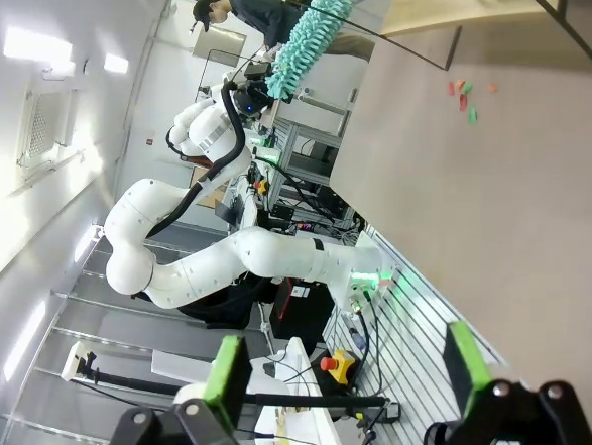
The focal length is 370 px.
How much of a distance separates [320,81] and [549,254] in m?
3.64

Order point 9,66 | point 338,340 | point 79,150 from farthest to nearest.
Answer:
1. point 79,150
2. point 9,66
3. point 338,340

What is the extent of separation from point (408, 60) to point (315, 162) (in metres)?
1.93

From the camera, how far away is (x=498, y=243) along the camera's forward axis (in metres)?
0.46

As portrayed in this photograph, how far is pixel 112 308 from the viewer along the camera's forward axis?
3493mm

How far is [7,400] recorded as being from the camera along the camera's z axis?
197.8 centimetres

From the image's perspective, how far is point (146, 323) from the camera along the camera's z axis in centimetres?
356.0

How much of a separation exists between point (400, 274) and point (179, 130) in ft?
5.62

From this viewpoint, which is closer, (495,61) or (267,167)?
(495,61)

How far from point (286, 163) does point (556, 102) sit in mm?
1904

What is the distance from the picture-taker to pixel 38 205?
98.58 inches

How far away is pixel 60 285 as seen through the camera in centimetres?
338.9

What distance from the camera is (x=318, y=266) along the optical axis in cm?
91.1

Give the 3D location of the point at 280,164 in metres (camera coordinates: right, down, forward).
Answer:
(-0.093, -0.352, 2.222)

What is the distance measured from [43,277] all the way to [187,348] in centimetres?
163.2

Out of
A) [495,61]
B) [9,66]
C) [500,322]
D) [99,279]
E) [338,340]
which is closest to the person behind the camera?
[500,322]

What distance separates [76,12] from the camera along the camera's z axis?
2151 millimetres

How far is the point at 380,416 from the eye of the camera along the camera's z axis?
2.544 feet

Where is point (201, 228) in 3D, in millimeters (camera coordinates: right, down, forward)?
(-1542, 93, 5830)

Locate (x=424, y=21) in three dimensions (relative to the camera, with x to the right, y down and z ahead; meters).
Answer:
(0.183, -0.289, 0.451)

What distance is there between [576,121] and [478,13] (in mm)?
182

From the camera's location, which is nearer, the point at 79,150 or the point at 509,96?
the point at 509,96

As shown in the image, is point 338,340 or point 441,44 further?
point 338,340
